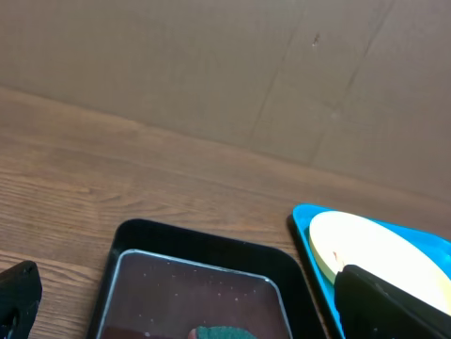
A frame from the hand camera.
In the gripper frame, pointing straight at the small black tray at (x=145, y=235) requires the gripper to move down.
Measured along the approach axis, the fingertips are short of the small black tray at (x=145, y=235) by 6.9 inches.
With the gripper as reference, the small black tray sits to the left.
